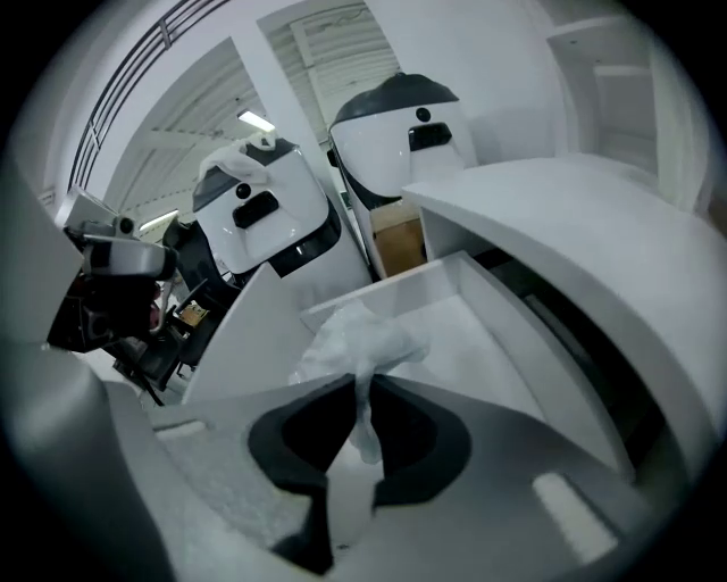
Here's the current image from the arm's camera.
When the open drawer located at [483, 340] and the surface at [227, 185] are compared by distance to the camera, the closer is the open drawer located at [483, 340].
The surface at [453, 232] and the open drawer located at [483, 340] sit about 7.1 in from each other.
The estimated distance from the surface at [410, 326] to the surface at [284, 254] is 22.6 in.
The distance between the lens and the surface at [453, 232] is 10.2 in.
The distance from the camera to the surface at [281, 376] comes out to 8.0 in.
